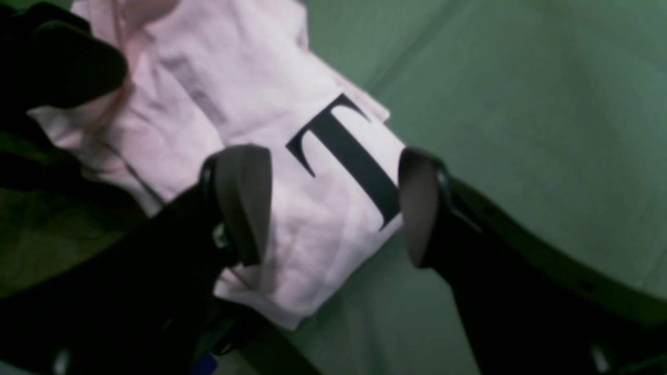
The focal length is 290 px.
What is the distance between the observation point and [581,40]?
0.213 meters

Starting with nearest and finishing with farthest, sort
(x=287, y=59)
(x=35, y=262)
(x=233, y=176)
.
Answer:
(x=233, y=176) < (x=287, y=59) < (x=35, y=262)

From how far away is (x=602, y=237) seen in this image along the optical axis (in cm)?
20.2

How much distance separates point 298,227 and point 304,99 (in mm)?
78

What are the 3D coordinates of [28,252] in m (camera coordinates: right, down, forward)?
(-1.150, 0.243, 1.054)

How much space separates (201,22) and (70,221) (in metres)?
1.282

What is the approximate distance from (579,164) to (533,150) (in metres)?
0.034

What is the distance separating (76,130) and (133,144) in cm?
4.3

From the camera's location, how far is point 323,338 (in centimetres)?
21.1

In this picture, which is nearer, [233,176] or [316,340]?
[233,176]

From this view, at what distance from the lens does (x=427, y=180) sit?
8.5 cm

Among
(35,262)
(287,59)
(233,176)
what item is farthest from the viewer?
(35,262)

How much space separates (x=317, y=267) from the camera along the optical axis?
15.8cm

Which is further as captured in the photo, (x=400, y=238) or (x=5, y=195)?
(x=5, y=195)

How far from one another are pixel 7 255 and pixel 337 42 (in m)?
1.541

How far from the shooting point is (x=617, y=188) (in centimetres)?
20.4

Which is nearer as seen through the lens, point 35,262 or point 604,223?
point 604,223

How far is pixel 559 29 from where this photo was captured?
214 millimetres

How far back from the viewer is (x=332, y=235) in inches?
6.24

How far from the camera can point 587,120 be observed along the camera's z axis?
0.209 metres

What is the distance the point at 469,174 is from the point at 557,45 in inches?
4.72

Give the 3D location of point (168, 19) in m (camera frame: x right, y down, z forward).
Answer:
(-0.111, -0.113, 0.190)

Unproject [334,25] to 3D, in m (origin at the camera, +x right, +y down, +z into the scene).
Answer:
(0.000, -0.124, 0.219)
